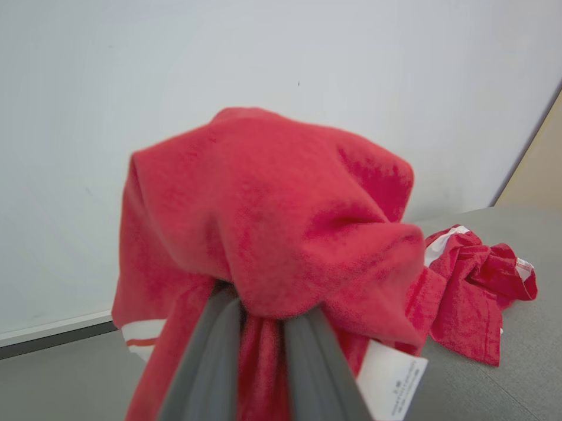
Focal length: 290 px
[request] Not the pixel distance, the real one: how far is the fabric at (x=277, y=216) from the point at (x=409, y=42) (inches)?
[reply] 33.3
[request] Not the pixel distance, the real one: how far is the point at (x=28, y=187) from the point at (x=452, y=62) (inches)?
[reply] 42.3
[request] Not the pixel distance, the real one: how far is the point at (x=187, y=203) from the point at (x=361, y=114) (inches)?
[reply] 30.1
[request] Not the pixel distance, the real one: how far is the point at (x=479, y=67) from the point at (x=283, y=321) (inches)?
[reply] 46.1
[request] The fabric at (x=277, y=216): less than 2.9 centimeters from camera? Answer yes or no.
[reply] No.
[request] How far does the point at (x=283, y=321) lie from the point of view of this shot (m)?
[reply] 0.075
